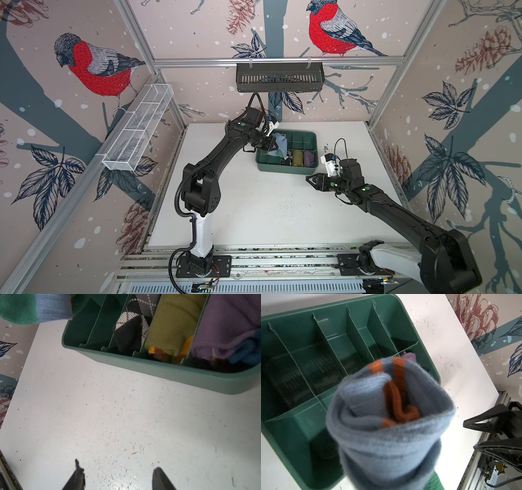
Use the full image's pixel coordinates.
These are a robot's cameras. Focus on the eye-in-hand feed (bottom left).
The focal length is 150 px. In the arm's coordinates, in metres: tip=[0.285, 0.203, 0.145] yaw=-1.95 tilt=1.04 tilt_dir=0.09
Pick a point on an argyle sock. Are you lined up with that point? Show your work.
Argyle sock: at (136, 314)
Where the gripper would land if it went straight down: (179, 466)
Gap right in the image ≈ -0.003 m
Gap up in the image ≈ 0.171 m
Image right, in the arm's axes = (cos(yaw), sin(yaw)) = (cos(-1.95), sin(-1.95)) = (-0.370, -0.929)
Image up, in the arm's axes = (-sin(yaw), cos(yaw)) = (0.929, -0.370)
Move = gap right × image right + gap up × image up = -0.003 × (-0.370, -0.929) + 0.171 × (0.929, -0.370) = (0.160, -0.060) m
New position = tip + move = (0.285, 0.203) + (0.160, -0.060) = (0.445, 0.143) m
Length of the move = √(0.160² + (-0.060)²) = 0.171 m
Lined up (within 0.02 m)? 0.171 ≥ 0.02, so no
